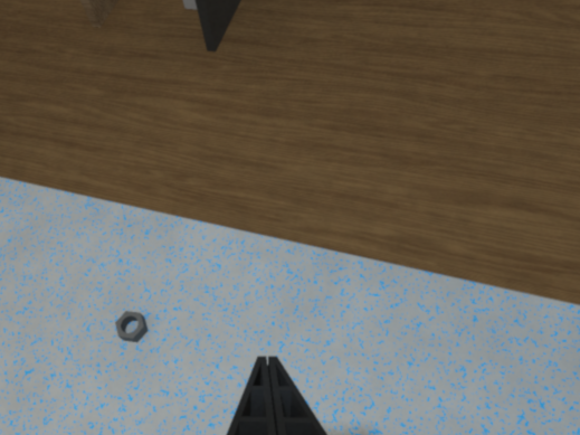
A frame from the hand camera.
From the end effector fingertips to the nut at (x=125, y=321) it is 32.7 centimeters.
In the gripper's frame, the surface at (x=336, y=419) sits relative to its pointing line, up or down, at 17.4 centimeters down.
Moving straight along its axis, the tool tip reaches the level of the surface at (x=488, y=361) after 21.8 centimeters.
